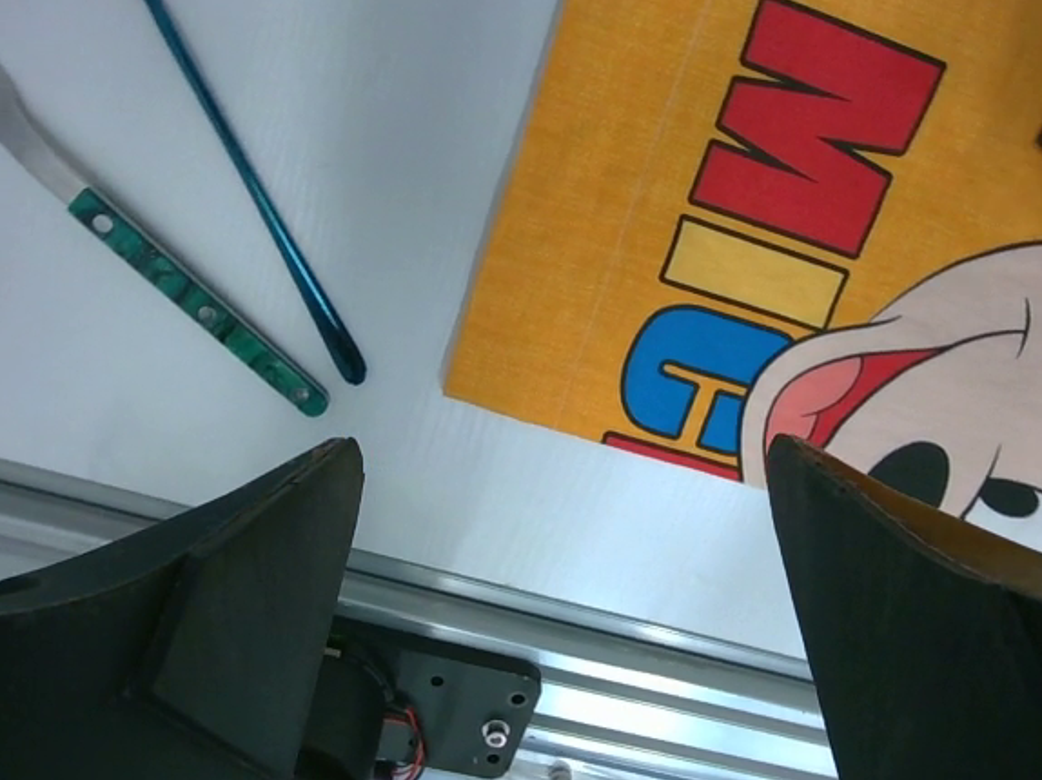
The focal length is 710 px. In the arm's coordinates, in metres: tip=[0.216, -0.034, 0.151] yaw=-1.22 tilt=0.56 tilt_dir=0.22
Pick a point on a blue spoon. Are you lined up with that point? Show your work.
Blue spoon: pixel (249, 178)
Where the gripper would land: (536, 300)
Offset right in the image ≈ -0.104 m
Offset up in the image ≈ 0.048 m
Image right, in the arm's axes = (cos(yaw), sin(yaw)) = (cos(-1.22), sin(-1.22)) = (0.344, -0.939)
Image up, in the arm's axes = (-sin(yaw), cos(yaw)) = (0.939, 0.344)
Move = offset right · image right + offset up · image up = -0.104 · (0.344, -0.939) + 0.048 · (0.939, 0.344) = (0.009, 0.114) m
Target = tip + move = (0.216, -0.034) + (0.009, 0.114) = (0.225, 0.080) m
Distance to move = √(0.009² + 0.114²) = 0.114 m
Lined up (within 0.02 m)? 0.114 ≥ 0.02, so no
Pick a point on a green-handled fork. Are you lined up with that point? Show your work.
Green-handled fork: pixel (187, 287)
Where the gripper would land: (536, 300)
Offset right in the image ≈ -0.129 m
Offset up in the image ≈ 0.010 m
Image right, in the arm's axes = (cos(yaw), sin(yaw)) = (cos(-1.22), sin(-1.22)) = (0.344, -0.939)
Image up, in the arm's axes = (-sin(yaw), cos(yaw)) = (0.939, 0.344)
Move = offset right · image right + offset up · image up = -0.129 · (0.344, -0.939) + 0.010 · (0.939, 0.344) = (-0.035, 0.125) m
Target = tip + move = (0.216, -0.034) + (-0.035, 0.125) = (0.181, 0.091) m
Distance to move = √((-0.035)² + 0.125²) = 0.130 m
Lined up (within 0.02 m)? 0.130 ≥ 0.02, so no
